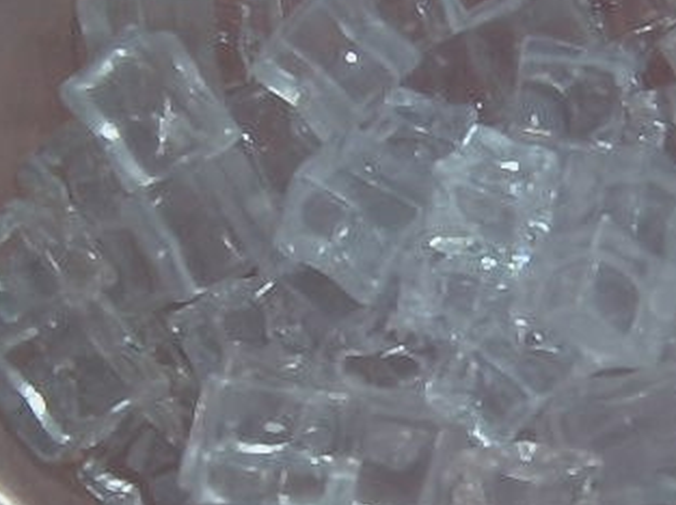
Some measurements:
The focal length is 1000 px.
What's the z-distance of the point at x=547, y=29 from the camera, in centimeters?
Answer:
The camera sees the point at x=547, y=29 at a depth of 22.9 centimeters.
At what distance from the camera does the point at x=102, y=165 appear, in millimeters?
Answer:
The point at x=102, y=165 has a depth from the camera of 197 millimeters.
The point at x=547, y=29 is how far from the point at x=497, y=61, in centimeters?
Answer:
distance from the point at x=497, y=61 to the point at x=547, y=29 is roughly 1.5 centimeters
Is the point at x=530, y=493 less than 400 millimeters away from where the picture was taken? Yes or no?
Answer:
yes
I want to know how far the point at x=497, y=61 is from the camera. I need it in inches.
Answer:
The depth of the point at x=497, y=61 is 8.8 inches.
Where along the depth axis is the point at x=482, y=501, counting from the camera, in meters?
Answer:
The range from the camera to the point at x=482, y=501 is 0.158 meters.
